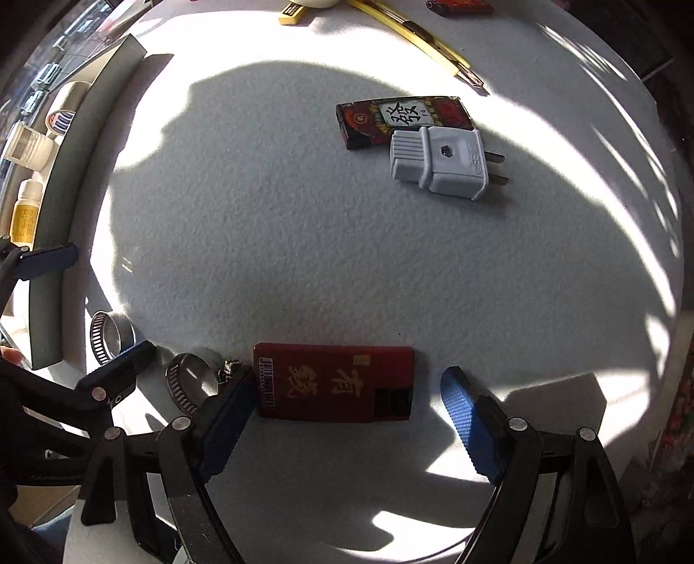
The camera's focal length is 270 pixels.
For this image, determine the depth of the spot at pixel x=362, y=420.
The depth is 10.8 centimeters.

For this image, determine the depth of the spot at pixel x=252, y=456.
The depth is 11.9 centimeters.

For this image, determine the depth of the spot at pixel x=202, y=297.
The depth is 11.7 centimeters.

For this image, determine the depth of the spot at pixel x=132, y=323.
The depth is 11.8 centimeters.

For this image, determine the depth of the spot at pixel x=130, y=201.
The depth is 11.6 centimeters.

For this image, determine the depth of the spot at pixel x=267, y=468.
The depth is 11.9 centimeters.

